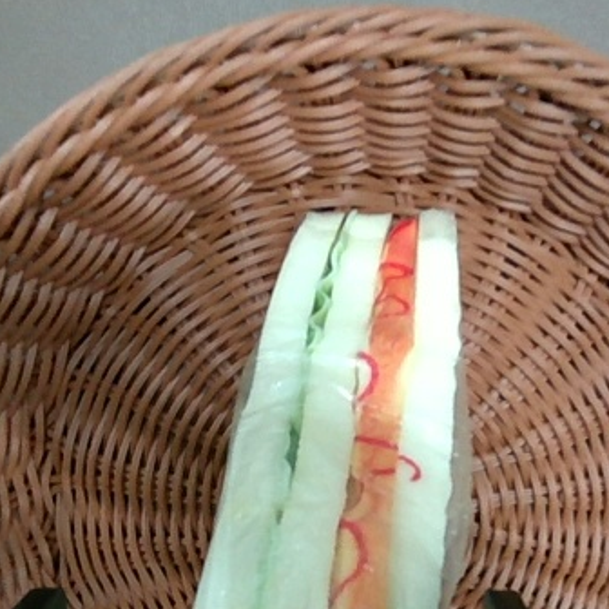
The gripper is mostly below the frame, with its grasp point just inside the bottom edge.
**Question:** Quick one: lateral offset from the jaws to the woven basket near (73, 383)?
A. left: 75 millimeters
B. right: 75 millimeters
**Answer:** A.

**Question:** Along the gripper's pointing direction, how far is the fingertip plane from the woven basket near (73, 383)?
A. 42 millimeters
B. 81 millimeters
C. 11 millimeters
D. 22 millimeters
**Answer:** B.

**Question:** To point directly at the woven basket near (73, 383), which way does the arm need to shift in the wrist camera view, upward or downward?
A. up
B. down
**Answer:** A.

